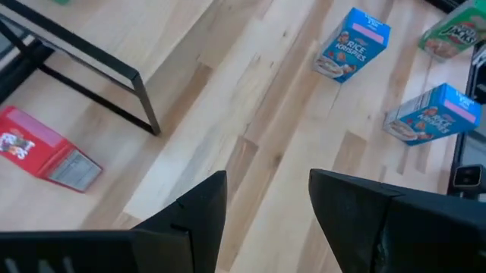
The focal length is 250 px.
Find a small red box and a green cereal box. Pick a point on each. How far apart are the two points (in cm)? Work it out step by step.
Small red box: at (36, 148), depth: about 23.2 cm
Green cereal box: at (454, 34), depth: about 50.5 cm
Difference in the image plane: about 67.3 cm
Depth difference = 50.5 - 23.2 = 27.3 cm
Distance = sqrt(difference in the image plane^2 + depth difference^2) = sqrt(67.3^2 + 27.3^2) = 72.6 cm
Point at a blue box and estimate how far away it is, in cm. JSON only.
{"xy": [441, 114], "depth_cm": 37.9}
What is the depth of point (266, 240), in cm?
37.2
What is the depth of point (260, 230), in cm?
37.4
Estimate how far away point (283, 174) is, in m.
0.408
